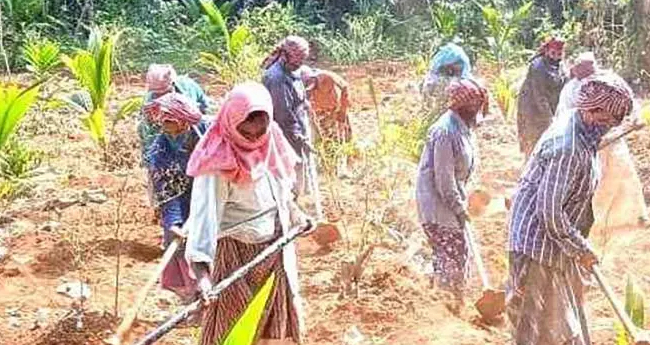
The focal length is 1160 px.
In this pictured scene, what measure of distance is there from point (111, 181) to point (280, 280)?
488 centimetres

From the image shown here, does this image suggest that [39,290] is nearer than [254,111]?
No

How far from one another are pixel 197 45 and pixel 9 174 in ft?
21.3

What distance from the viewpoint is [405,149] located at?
712 centimetres

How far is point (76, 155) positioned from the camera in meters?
9.88

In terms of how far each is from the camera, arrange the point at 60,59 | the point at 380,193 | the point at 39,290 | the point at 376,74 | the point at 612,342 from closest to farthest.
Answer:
the point at 612,342 → the point at 39,290 → the point at 380,193 → the point at 60,59 → the point at 376,74

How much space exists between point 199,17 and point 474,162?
9.89 m

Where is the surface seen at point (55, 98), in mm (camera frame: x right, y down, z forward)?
(-2219, -609, 9539)

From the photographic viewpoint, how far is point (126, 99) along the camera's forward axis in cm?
1223

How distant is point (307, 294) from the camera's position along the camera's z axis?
240 inches

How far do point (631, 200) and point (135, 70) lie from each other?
8.36 meters

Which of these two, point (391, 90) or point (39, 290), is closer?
point (39, 290)

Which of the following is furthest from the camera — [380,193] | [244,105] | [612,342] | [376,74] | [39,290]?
[376,74]

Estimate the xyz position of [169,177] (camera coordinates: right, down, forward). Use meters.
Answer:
(-0.71, 0.02, 5.32)

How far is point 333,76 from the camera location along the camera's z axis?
27.6 ft

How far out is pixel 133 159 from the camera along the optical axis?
31.4 feet

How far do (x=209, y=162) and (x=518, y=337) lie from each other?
1.35 metres

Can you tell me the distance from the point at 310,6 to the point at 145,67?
8.58 feet

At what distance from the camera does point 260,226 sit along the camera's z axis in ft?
13.5

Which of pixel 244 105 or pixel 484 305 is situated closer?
pixel 244 105

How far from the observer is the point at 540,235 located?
13.5 feet

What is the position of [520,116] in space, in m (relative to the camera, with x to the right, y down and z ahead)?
(1.31, -0.38, 7.79)

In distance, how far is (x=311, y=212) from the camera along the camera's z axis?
7.73m
